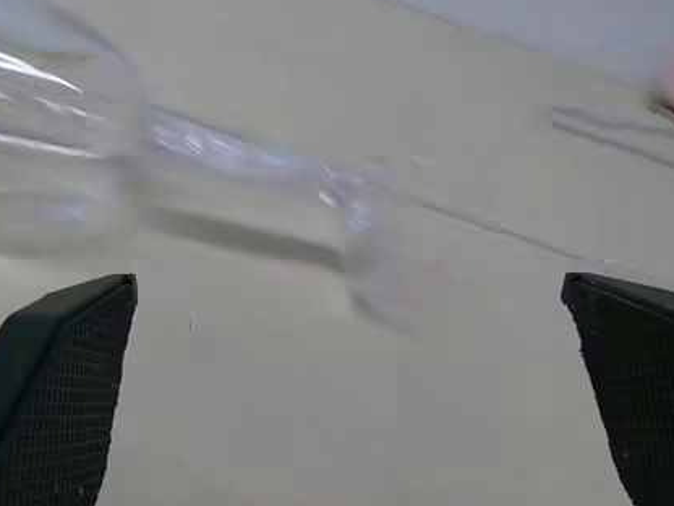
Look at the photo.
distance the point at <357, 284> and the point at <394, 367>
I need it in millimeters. Roughly 39 millimeters.
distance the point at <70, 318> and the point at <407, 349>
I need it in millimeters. Roughly 151 millimeters.
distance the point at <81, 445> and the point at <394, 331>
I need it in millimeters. Roughly 152 millimeters.
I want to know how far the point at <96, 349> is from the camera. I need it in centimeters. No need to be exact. 8 centimeters, roughly.
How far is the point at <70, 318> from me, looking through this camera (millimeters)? 74 millimeters.
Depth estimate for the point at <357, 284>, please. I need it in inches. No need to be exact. Roughly 9 inches from the viewpoint.
